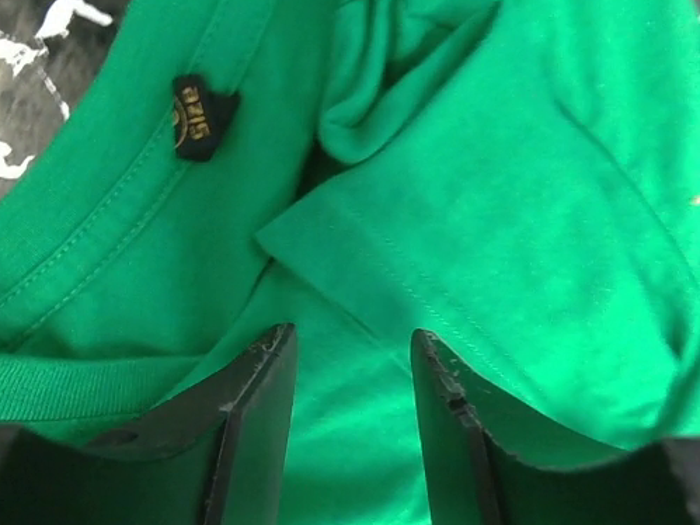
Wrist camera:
Prompt: Nudging the green t-shirt seen at (x=561, y=190) so it sits further from the image's vertical centre line means moving it which way, right or left?
Response: Right.

Prompt: What sign is the size tag seen at (x=204, y=113)'s horizontal offset from centre if rightward counts as positive, positive or negative?
Response: Negative.

Prompt: If the robot shifts sideways to the camera's right, does it go away from or toward the green t-shirt seen at (x=561, y=190)?
Response: Toward.

